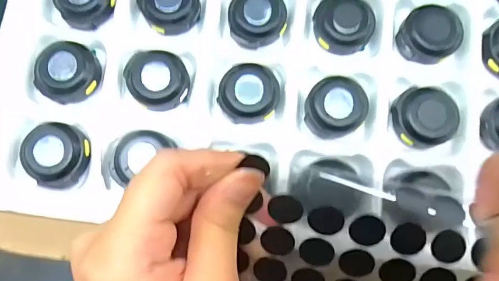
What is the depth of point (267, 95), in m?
0.20
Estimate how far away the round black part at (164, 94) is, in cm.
20.2
